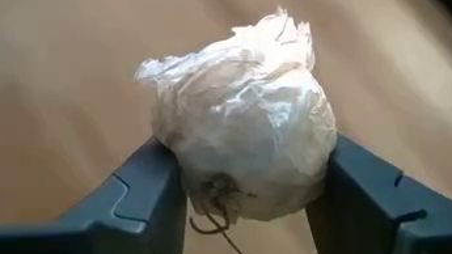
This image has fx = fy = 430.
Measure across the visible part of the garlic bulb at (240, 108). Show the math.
Real span ≈ 3.9 cm
Edge pixels: (215, 42), (282, 215)
Span in pixels = sqrt((282 - 215)^2 + (215 - 42)^2) = 186 px
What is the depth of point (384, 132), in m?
0.236
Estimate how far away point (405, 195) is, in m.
0.068
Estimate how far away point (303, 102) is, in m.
0.083
